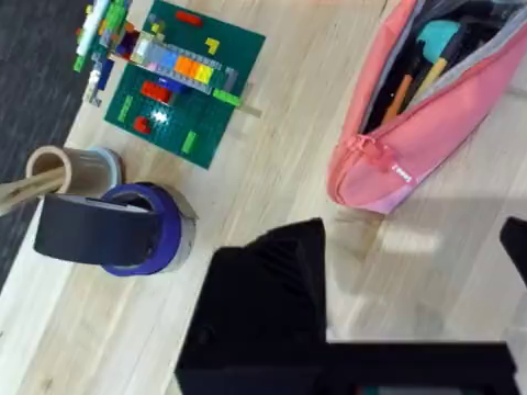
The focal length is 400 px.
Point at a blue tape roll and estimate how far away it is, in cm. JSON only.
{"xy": [148, 193], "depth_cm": 40.5}
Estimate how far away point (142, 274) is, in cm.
41.9
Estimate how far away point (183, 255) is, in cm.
43.6
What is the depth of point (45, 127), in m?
1.693
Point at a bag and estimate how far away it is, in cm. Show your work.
Location: (385, 158)
Edges: (367, 59), (480, 121)
Size in pixels = √((480 - 367)² + (121 - 59)²) = 129 px
Actual size ≈ 10.5 cm
Distance from the camera = focal length · actual size / size in pixels = 400 · 10.5 / 129 = 32.6 cm
